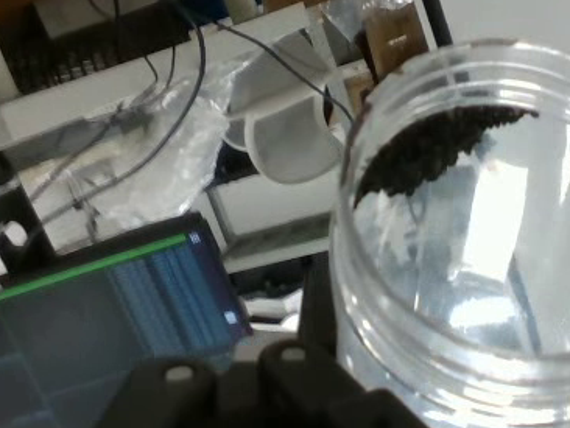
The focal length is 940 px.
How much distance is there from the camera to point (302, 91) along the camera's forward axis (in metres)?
2.440

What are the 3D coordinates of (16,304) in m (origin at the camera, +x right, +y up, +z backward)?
(-0.331, -0.111, -1.189)

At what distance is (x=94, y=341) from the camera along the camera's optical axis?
1.192 metres

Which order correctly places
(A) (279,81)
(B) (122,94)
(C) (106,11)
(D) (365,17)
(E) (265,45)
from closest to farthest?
(B) (122,94) → (E) (265,45) → (C) (106,11) → (D) (365,17) → (A) (279,81)

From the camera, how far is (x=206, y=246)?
1130 millimetres

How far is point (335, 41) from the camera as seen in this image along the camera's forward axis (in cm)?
365.2

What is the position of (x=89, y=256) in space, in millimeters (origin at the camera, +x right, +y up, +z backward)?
(-236, -51, -1158)

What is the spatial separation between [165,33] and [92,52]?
129 mm

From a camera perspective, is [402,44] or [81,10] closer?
[81,10]

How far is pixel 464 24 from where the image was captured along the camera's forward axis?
120.8 cm

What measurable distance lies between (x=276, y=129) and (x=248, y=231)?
1.901 metres

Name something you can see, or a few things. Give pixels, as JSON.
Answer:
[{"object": "clear jar", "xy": [517, 234]}]

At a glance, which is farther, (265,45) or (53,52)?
(53,52)

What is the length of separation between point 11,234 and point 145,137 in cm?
76.8

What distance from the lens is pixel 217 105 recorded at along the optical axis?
207.6 cm

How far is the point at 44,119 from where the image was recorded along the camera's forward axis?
0.860 metres

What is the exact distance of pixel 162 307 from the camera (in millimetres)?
1163

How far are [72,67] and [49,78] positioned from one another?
44 mm
